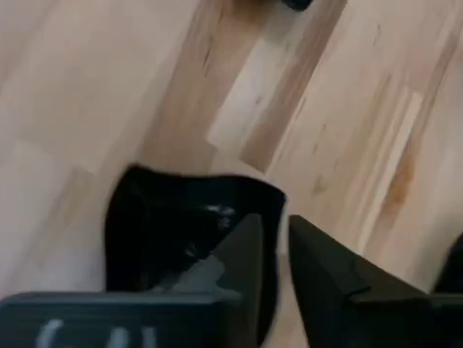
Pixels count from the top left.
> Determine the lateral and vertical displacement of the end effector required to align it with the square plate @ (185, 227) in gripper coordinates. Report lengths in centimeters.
4.8 to the left, 3.4 down
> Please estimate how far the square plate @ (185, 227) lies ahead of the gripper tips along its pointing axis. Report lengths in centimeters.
6.3
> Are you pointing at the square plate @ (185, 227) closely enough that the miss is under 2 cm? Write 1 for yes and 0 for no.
0
